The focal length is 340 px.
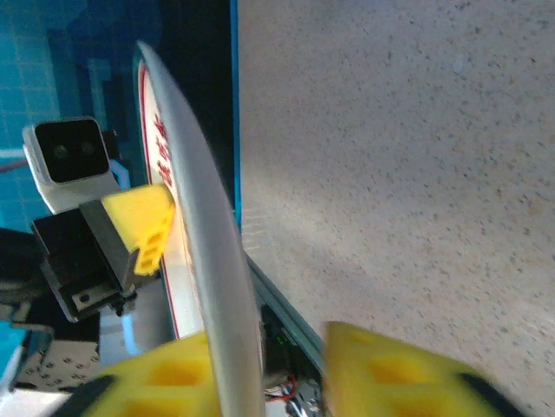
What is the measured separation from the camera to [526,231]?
175 millimetres

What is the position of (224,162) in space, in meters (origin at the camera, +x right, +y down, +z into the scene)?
(-0.112, -0.100, 0.698)

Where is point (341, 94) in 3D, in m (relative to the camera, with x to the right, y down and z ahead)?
(0.058, -0.109, 0.315)

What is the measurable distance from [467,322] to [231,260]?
0.679 ft

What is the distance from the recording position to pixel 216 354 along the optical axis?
0.06 meters

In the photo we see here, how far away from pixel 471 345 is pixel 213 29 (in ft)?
2.09

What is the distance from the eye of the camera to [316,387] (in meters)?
0.41

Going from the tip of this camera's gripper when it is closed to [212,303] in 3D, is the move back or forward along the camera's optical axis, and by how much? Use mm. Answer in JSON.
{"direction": "back", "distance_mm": 33}

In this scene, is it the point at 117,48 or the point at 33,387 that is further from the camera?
the point at 117,48

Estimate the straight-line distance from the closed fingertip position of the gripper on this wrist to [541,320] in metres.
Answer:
0.16

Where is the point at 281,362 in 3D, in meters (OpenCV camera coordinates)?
(0.004, 0.204, 0.458)

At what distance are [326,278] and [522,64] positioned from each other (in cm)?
26.4

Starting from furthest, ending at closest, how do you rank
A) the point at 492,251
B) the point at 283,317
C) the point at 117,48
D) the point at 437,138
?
the point at 117,48, the point at 283,317, the point at 437,138, the point at 492,251

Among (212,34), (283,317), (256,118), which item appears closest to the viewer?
(283,317)

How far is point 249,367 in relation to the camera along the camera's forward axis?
61mm

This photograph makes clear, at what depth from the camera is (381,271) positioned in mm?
287

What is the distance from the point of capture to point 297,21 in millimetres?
377

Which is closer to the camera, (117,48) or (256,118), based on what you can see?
(256,118)

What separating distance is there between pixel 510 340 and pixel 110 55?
65.7cm

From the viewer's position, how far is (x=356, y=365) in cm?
6.6

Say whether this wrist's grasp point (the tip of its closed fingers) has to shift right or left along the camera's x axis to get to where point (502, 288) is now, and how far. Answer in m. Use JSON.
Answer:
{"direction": "right", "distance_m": 0.125}

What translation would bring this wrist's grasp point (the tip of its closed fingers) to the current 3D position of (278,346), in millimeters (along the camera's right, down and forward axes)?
(-1, 153, 380)

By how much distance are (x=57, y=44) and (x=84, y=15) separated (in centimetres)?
6.4

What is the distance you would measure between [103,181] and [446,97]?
9.28 inches

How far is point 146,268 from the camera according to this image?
0.21m

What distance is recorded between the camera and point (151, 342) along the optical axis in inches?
28.90

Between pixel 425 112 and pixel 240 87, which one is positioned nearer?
pixel 425 112
